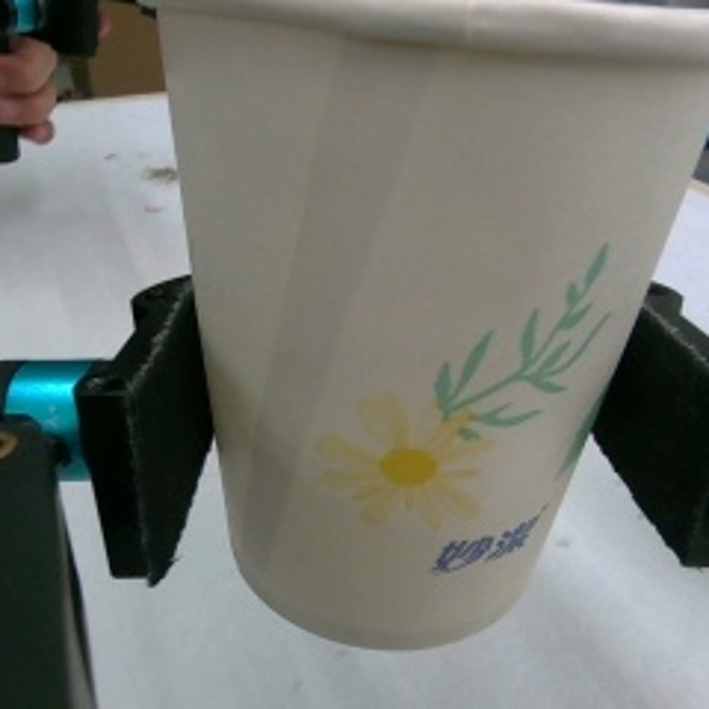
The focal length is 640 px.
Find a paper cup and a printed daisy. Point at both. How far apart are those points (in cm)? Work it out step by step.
Paper cup: at (438, 149), depth ≈ 5.5 cm
Printed daisy: at (397, 474), depth ≈ 7.3 cm
Offset across the image ≈ 3.1 cm
Depth offset = 7.3 - 5.5 = 1.8 cm
Distance = √(offset across the image² + depth offset²) = √(3.1² + 1.8²) = 3.6 cm
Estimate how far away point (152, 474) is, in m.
0.07
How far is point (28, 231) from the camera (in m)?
0.36
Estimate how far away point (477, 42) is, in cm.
5.1
